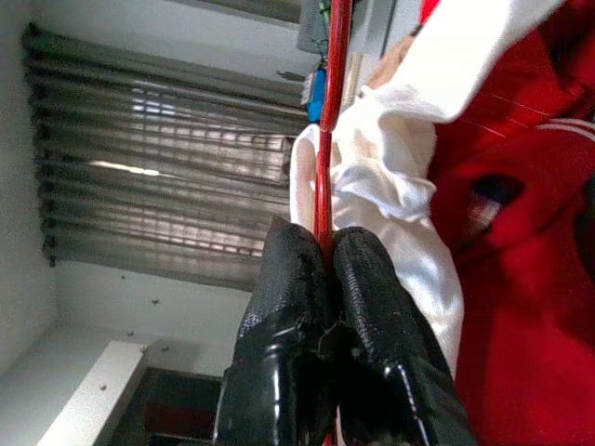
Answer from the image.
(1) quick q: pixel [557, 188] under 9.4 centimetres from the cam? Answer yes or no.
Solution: No
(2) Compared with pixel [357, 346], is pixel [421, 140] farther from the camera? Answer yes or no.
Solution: Yes
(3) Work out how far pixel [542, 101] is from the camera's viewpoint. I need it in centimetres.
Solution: Looks like 18.8 centimetres.
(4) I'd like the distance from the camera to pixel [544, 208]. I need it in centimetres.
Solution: Close to 17.3 centimetres.
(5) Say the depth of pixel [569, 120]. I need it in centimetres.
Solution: The depth is 18.5 centimetres.
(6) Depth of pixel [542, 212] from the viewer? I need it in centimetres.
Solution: Somewhere near 17.4 centimetres.
